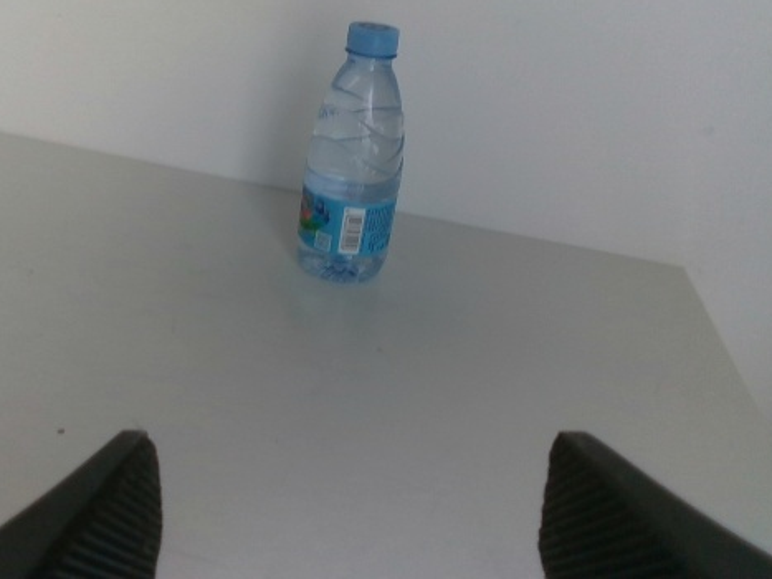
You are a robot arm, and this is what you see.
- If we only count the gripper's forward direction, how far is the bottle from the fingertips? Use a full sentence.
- Counting only the direction the gripper points, the bottle is ahead of the jaw tips by 38.0 cm.
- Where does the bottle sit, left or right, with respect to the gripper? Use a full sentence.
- To bring the tool in line with the bottle, nudge it right.
